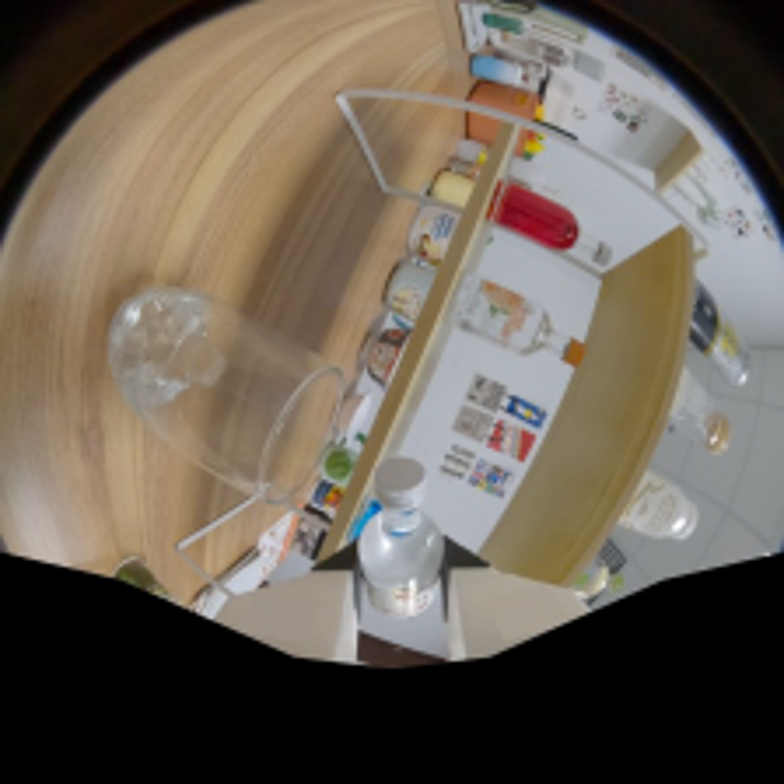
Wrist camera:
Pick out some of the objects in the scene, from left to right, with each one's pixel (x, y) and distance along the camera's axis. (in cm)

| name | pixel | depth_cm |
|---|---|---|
| clear drinking glass | [243, 400] | 8.9 |
| glass jar | [383, 348] | 56.3 |
| wooden shelf | [407, 386] | 16.9 |
| glass jar | [407, 288] | 54.7 |
| glass jar | [432, 229] | 51.4 |
| glass jar | [453, 187] | 50.8 |
| glass jar | [467, 169] | 51.7 |
| red bottle | [519, 208] | 16.9 |
| wooden shelf | [614, 414] | 20.2 |

